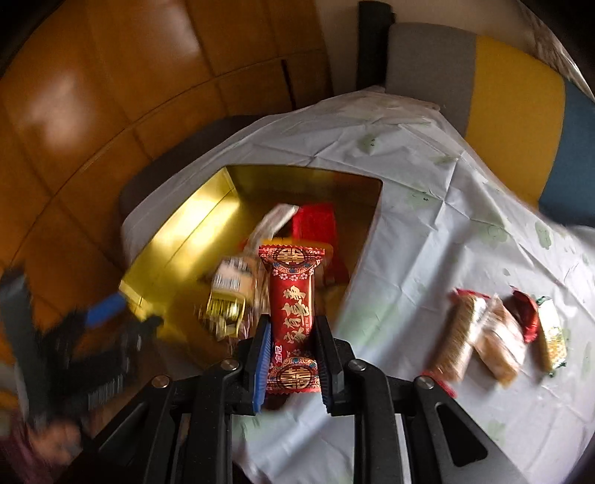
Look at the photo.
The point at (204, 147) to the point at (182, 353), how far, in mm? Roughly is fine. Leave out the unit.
585
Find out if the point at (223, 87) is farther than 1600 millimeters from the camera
no
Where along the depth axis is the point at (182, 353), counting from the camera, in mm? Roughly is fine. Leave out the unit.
237
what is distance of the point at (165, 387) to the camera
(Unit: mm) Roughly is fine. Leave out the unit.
63
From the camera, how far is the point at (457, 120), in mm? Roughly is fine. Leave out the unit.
557
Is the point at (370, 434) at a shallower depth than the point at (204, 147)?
yes
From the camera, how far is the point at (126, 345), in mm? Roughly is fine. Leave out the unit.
131
